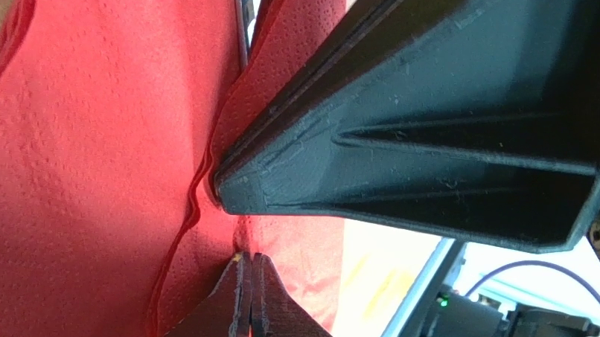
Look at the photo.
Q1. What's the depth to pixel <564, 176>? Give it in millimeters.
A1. 108 millimeters

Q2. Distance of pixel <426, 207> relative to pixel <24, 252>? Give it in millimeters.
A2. 86 millimeters

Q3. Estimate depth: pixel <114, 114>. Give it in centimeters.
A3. 9.1 centimeters

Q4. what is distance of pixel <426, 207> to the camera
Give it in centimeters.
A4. 11.6 centimeters

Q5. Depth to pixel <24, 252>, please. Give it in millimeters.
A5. 81 millimeters

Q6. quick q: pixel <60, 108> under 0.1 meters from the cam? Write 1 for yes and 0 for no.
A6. 1

